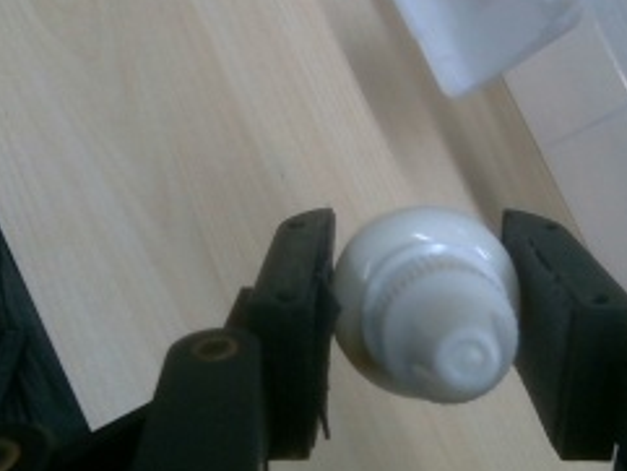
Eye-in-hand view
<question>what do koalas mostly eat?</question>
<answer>koalas mostly eat eucalyptus leaves.</answer>
<question>Please determine whether the surface at <524, 147> is closer to the camera than the surface at <485, 360>. Write 1 for yes and 0 for no.</question>
<answer>0</answer>
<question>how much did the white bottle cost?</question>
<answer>i can't tell the price of the bottle from a photo.</answer>
<question>What's the depth of the small white bottle at pixel <427, 300> in this frame? Roughly is fine. Reply in plain English.</question>
<answer>As far as I can tell, the small white bottle at pixel <427, 300> is 8 centimeters from the camera.</answer>
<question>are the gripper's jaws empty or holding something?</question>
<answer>holding something</answer>
<question>How far is the surface at <373, 84> from me, looking through this camera? Roughly is fine. Reply in plain English.</question>
<answer>The depth of the surface at <373, 84> is 23 centimeters.</answer>
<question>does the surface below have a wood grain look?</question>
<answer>yes, it does</answer>
